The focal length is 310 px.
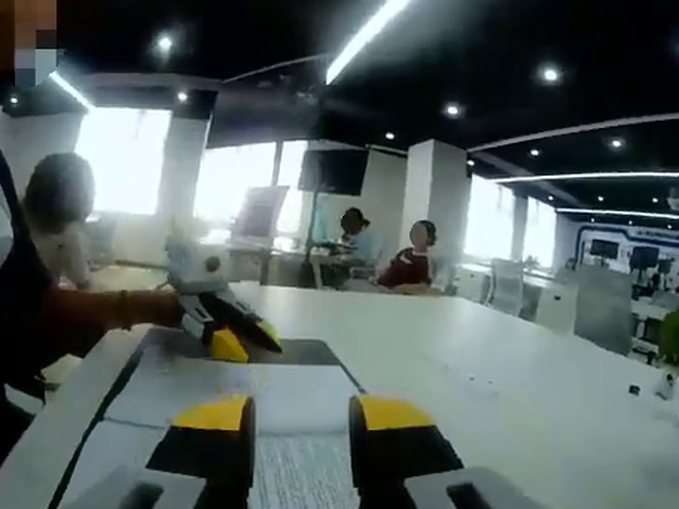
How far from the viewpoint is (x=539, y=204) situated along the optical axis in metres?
5.727

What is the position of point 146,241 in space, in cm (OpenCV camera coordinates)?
(-284.4, -18.4, 402.4)

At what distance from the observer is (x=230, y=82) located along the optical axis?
4.012 feet

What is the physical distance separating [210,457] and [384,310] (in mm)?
864

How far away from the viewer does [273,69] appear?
3.555 feet

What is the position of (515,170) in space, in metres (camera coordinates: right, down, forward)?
(3.344, -1.533, 5.061)

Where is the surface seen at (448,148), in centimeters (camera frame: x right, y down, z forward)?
(176.0, -165.5, 454.9)

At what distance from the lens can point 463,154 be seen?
4.673m

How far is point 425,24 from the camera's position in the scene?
2181mm

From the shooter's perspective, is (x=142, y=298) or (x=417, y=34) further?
(x=417, y=34)

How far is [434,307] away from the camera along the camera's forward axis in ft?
3.407

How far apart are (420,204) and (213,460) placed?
4826 millimetres

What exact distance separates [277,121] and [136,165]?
4043mm

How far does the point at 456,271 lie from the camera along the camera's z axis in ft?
12.228

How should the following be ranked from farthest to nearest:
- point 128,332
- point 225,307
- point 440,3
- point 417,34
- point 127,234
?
point 127,234 → point 417,34 → point 440,3 → point 128,332 → point 225,307

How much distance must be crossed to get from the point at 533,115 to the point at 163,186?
207.32 inches

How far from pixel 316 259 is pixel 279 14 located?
2259mm

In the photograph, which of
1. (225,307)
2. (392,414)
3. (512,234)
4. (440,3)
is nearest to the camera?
(392,414)

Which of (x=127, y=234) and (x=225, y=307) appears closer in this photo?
(x=225, y=307)

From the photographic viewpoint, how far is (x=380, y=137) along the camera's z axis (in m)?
4.860

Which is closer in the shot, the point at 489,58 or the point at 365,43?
the point at 365,43

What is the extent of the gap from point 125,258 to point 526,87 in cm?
578.1

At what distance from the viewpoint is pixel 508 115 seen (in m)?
3.365
